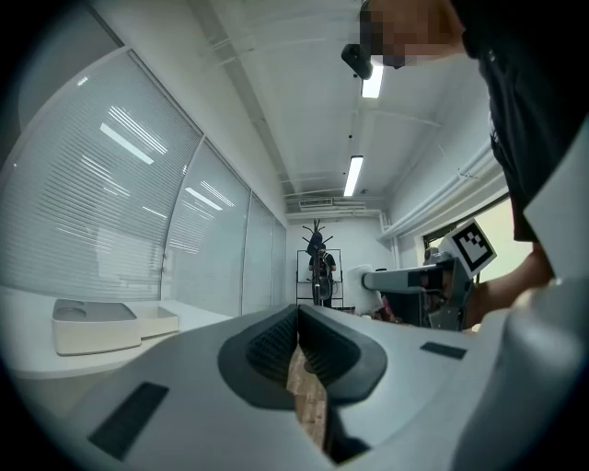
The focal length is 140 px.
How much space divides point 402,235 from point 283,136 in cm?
339.9

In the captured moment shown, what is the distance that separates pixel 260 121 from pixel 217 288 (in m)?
2.576

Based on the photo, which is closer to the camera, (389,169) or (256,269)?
(256,269)

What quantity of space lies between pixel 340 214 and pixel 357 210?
18.17 inches

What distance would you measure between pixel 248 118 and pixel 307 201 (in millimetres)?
2334

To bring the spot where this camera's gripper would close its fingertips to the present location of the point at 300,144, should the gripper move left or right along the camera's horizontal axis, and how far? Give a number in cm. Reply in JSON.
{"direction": "right", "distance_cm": 11.0}

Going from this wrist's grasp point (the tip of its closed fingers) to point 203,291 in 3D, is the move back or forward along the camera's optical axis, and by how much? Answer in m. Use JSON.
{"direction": "forward", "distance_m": 0.963}

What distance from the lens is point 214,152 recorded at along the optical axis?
1.244 m

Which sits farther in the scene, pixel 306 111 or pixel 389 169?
pixel 389 169

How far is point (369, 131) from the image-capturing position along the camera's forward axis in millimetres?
1661

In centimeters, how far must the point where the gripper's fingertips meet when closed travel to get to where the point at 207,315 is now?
88.1

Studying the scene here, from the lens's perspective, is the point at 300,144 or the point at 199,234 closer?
the point at 199,234

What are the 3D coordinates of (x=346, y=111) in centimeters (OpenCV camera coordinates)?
(80.4, -190.8, 164.3)

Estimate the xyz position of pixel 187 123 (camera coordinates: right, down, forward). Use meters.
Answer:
(-0.948, -0.994, 0.846)

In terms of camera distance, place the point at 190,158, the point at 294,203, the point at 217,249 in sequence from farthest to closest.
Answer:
the point at 294,203
the point at 217,249
the point at 190,158

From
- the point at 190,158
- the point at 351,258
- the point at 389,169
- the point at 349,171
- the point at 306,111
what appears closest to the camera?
the point at 190,158

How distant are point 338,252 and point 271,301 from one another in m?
1.981

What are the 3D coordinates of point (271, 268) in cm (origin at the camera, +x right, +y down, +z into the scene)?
(-44.0, 65.0, 269.1)

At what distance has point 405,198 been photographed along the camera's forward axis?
8.451 ft

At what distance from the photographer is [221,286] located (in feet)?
4.281

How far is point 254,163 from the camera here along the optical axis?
210.7 cm

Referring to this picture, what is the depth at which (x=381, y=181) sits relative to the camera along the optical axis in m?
2.954

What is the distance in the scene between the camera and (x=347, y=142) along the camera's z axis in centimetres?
219.1

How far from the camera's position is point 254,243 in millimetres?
2084

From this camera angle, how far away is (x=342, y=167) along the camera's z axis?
2.836m

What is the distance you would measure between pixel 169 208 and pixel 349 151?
9.616ft

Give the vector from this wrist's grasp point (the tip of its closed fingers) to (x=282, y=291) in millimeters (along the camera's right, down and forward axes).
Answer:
(-283, 1319, 3160)
